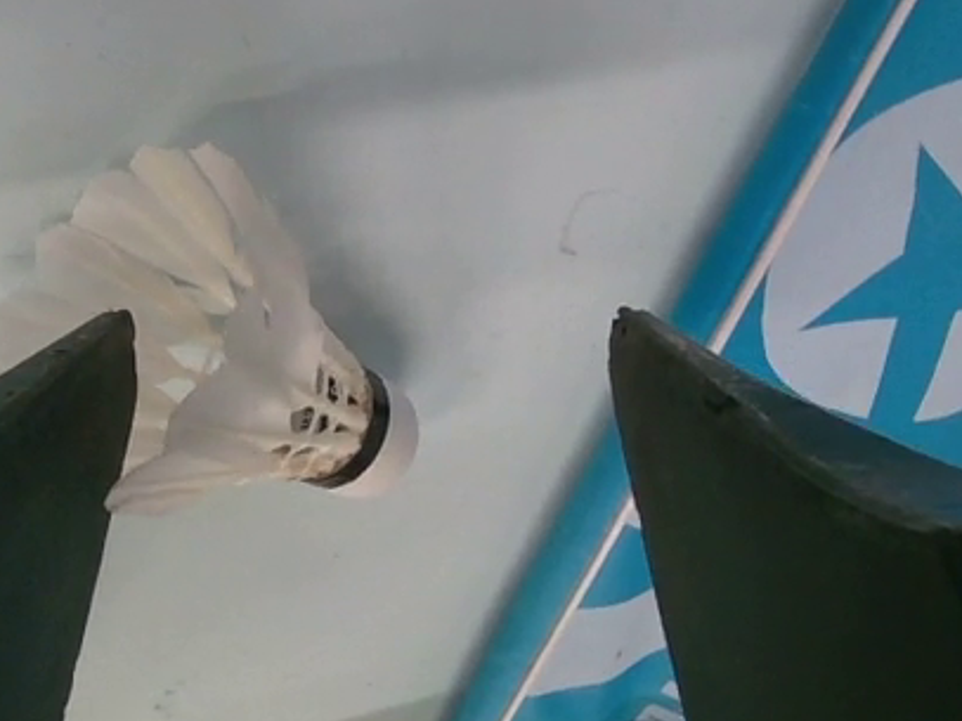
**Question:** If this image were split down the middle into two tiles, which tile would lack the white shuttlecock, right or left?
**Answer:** right

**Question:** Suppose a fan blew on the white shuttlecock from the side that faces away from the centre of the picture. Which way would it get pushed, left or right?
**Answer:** right

